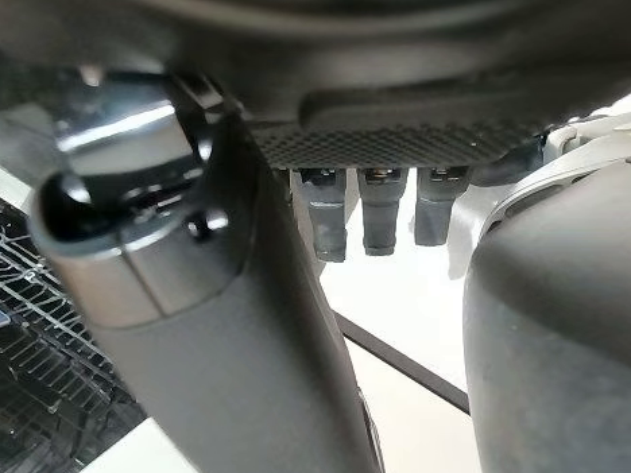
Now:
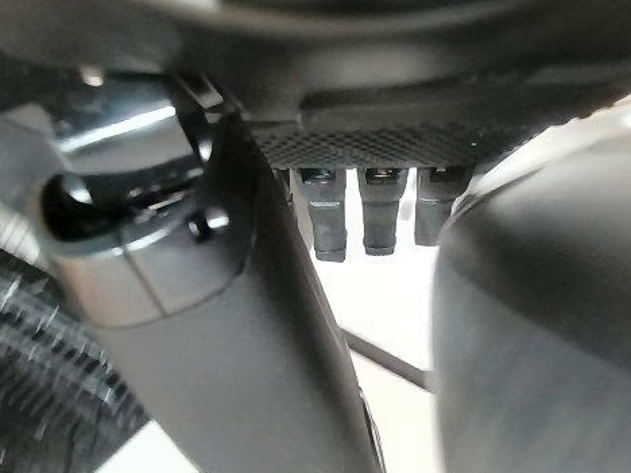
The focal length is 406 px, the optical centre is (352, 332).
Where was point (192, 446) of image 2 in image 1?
on the gripper
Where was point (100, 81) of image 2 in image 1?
on the gripper
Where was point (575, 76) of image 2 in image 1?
on the gripper
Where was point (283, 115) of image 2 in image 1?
on the gripper
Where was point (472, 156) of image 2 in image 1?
on the gripper
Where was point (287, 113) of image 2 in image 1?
on the gripper
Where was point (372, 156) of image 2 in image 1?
on the gripper
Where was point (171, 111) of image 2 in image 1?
on the gripper
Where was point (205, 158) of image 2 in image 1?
on the gripper
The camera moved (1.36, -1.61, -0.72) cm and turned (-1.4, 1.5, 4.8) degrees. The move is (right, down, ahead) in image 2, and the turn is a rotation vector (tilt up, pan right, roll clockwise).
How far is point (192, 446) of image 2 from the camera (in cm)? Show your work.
In image 1: it moves with the camera, so can't triangulate
Estimated depth ≈ 6.0 cm
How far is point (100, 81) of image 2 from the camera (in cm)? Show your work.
In image 1: it moves with the camera, so can't triangulate
Estimated depth ≈ 4.2 cm
